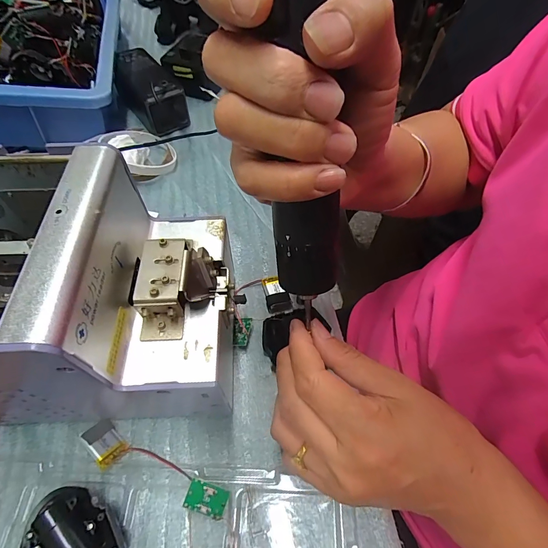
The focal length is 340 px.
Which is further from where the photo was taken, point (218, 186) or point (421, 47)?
point (421, 47)

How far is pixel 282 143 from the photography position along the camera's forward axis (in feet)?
0.442

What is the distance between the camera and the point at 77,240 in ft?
0.527

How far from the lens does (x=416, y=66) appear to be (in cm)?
150.7

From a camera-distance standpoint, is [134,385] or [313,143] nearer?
[313,143]

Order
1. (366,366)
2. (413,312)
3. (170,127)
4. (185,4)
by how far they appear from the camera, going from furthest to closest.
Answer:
(185,4), (170,127), (413,312), (366,366)

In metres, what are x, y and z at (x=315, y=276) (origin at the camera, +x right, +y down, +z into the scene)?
(0.023, 0.001, 0.187)

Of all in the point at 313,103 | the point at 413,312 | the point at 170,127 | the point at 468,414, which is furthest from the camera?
the point at 170,127

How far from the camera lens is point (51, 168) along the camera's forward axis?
0.201m

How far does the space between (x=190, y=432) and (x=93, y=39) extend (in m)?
0.508

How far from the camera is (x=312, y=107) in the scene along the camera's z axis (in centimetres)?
12.9

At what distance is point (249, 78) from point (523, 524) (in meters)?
0.245

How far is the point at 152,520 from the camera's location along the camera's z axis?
0.217 metres

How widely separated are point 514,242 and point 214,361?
0.596ft

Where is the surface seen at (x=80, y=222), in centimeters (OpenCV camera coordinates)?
(-9.4, -2.5, 16.5)

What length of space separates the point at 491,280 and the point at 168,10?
627 millimetres

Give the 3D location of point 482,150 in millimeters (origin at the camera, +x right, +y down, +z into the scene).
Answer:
(174, -103, 283)

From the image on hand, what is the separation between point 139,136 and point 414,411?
41.0 centimetres

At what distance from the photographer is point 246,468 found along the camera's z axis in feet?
0.764

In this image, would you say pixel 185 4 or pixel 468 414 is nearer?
pixel 468 414

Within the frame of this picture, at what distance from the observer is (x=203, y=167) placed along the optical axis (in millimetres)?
403

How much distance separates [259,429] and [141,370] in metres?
0.104

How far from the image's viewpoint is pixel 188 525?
8.53 inches
